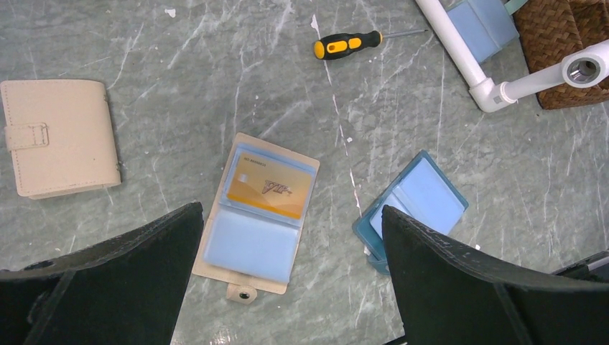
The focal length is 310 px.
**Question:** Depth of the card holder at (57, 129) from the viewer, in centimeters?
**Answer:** Depth: 28.1 centimeters.

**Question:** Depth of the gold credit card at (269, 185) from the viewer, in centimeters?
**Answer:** Depth: 35.1 centimeters.

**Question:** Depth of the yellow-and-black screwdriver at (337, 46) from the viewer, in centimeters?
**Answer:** Depth: 38.5 centimeters.

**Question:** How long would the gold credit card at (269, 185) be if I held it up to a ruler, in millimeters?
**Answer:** About 87 millimeters, I think.

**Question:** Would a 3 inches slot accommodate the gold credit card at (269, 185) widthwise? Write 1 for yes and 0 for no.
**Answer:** 1

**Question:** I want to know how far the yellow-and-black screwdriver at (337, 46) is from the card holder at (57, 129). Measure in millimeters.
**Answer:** About 310 millimeters, straight-line.

